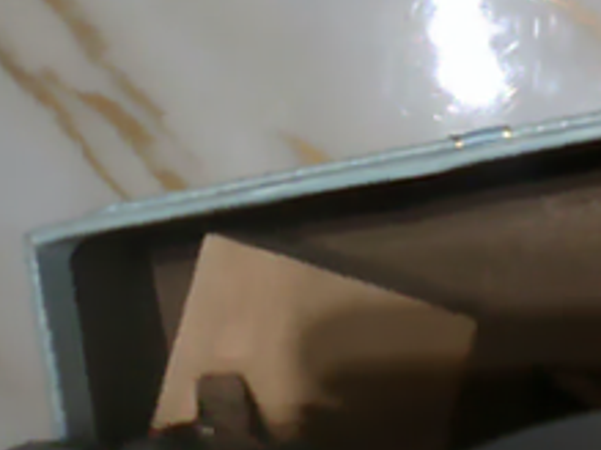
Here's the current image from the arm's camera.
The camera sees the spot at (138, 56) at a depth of 0.27 m.
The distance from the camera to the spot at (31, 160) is 0.27 m.
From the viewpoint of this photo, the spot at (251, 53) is 0.26 m away.
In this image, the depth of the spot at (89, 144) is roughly 0.27 m.
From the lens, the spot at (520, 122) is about 0.26 m away.
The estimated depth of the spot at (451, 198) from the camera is 0.26 m.
